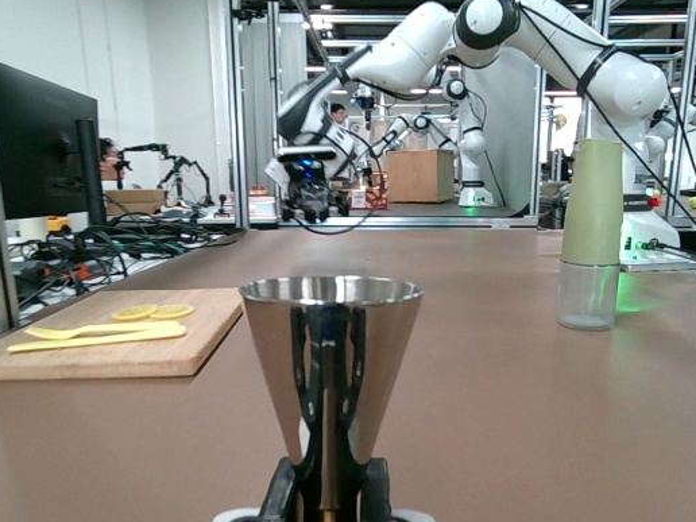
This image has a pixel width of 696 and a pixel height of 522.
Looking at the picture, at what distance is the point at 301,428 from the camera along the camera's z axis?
0.397ft

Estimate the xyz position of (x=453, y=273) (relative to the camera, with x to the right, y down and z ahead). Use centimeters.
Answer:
(20.9, 2.5, 102.8)

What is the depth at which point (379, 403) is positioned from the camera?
0.123 meters

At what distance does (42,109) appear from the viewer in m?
1.253

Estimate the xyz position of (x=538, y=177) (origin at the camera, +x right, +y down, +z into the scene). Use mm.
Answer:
(889, -388, 2426)

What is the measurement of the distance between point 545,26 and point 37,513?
40.98 inches

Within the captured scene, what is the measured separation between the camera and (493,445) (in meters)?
0.371

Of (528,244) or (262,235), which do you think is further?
(262,235)

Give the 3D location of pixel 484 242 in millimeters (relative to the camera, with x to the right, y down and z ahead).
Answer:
(393, -53, 1495)

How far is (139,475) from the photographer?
13.50 inches

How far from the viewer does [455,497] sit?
12.26 inches

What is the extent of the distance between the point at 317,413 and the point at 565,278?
62.3cm

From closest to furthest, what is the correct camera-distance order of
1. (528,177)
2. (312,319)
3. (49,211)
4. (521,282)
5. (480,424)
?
1. (312,319)
2. (480,424)
3. (521,282)
4. (49,211)
5. (528,177)

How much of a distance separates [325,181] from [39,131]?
68.1 centimetres

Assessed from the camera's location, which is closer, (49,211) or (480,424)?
(480,424)

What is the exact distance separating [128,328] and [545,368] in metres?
0.458

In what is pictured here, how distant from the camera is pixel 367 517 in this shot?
12.3cm

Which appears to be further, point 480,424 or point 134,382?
point 134,382

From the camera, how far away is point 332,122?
115.3 centimetres

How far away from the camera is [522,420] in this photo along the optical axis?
1.342 feet

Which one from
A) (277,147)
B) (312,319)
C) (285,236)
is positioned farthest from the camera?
(285,236)

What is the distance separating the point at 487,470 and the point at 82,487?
26.4 centimetres

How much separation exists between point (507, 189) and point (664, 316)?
2.373 m
